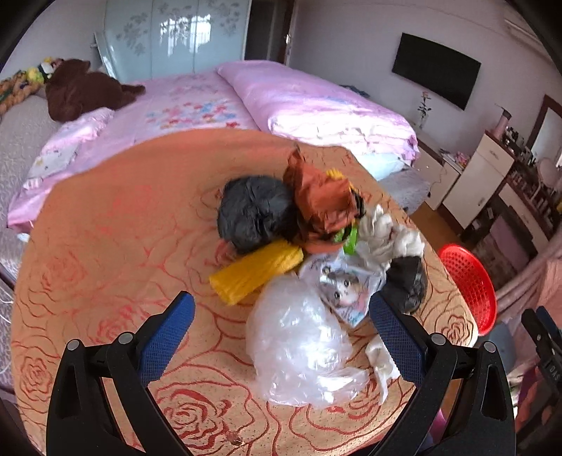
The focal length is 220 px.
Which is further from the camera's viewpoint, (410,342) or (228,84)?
(228,84)

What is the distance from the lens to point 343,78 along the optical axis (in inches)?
90.63

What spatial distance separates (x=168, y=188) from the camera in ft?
0.86

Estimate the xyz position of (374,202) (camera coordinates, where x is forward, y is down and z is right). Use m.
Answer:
(0.313, -0.048, 0.146)

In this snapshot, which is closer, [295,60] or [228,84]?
[228,84]

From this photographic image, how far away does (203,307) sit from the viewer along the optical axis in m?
0.17

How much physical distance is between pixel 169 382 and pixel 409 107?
2485 mm

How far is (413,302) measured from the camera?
0.535 ft

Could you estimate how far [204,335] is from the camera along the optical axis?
0.16 metres

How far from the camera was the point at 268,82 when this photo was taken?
821 mm

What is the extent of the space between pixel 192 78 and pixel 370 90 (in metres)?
1.96

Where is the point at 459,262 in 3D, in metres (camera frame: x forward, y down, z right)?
(0.371, 0.066, 0.412)

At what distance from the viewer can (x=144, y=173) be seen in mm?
276

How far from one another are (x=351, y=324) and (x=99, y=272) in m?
0.25

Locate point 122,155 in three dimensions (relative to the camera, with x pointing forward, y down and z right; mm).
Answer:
(320, -153, -310)

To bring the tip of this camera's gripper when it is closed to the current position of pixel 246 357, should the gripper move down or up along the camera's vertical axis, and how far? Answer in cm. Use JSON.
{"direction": "down", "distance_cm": 6.5}

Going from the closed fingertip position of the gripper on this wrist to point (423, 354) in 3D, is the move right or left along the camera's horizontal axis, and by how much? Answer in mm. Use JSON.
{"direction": "right", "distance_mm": 51}

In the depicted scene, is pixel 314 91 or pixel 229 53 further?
pixel 229 53

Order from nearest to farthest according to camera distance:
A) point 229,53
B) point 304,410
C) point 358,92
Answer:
1. point 304,410
2. point 358,92
3. point 229,53

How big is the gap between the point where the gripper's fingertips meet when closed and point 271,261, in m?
0.06

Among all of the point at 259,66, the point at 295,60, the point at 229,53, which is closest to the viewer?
the point at 259,66

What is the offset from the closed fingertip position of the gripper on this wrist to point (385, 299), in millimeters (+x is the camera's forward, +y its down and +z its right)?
(-40, -4, 50)

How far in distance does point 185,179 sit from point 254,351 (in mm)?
247

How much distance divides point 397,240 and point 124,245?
289 millimetres

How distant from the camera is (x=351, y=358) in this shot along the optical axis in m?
0.16

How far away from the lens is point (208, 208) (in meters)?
0.25

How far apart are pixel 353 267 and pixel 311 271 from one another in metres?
0.04
